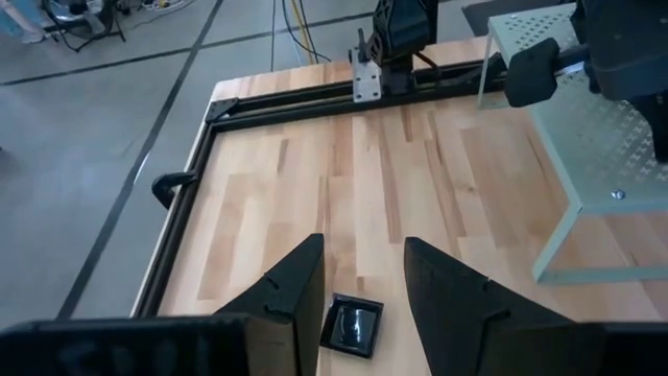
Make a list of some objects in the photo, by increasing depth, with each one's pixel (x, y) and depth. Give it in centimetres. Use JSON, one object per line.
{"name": "small black square dish", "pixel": [351, 324], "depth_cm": 38.7}
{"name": "black plastic clamp", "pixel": [162, 187], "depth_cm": 57.0}
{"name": "black metal rail frame", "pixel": [177, 190], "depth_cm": 57.7}

